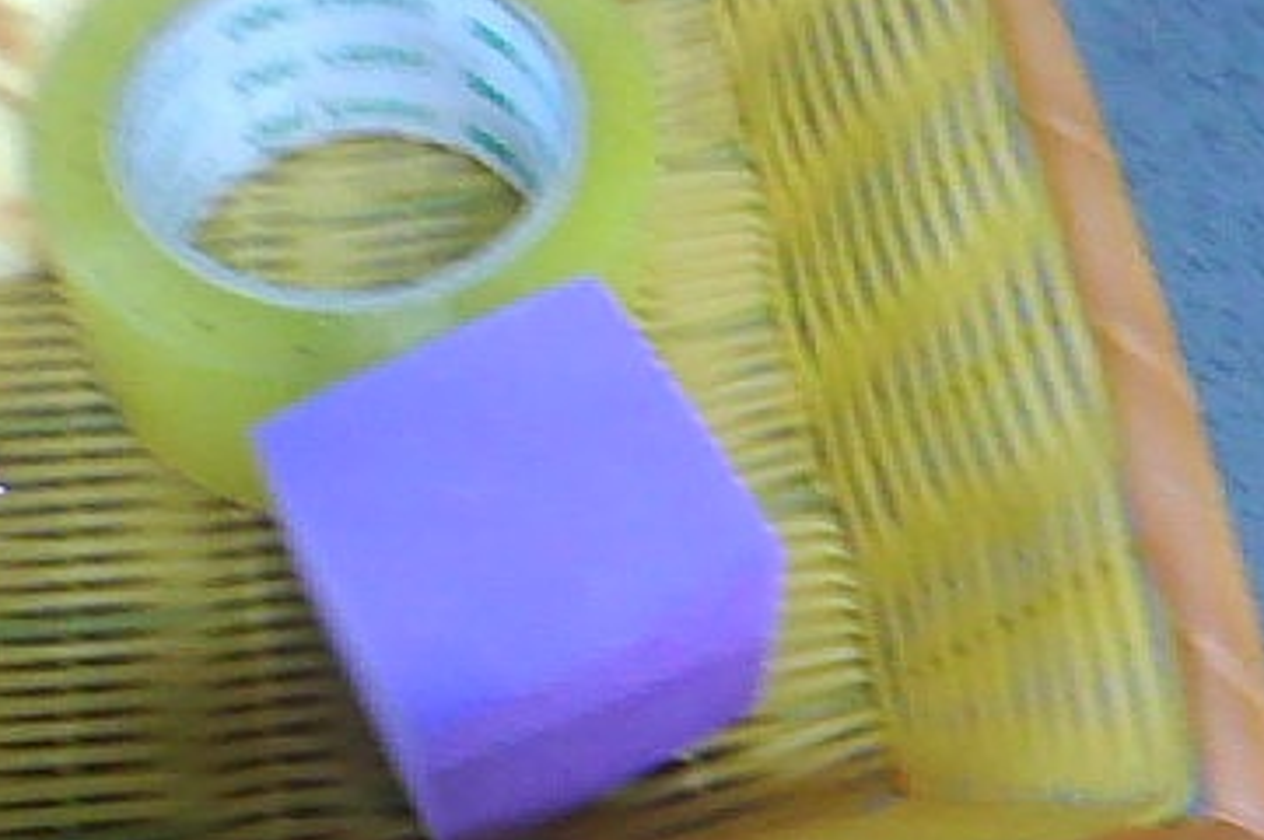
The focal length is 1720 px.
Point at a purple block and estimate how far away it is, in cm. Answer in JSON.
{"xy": [537, 554], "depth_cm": 24.5}
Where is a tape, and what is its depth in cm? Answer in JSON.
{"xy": [302, 26], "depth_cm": 32.8}
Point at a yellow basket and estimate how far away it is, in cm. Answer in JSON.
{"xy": [901, 299], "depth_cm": 31.4}
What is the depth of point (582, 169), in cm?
29.4
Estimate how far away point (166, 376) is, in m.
0.283
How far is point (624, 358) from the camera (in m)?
0.261
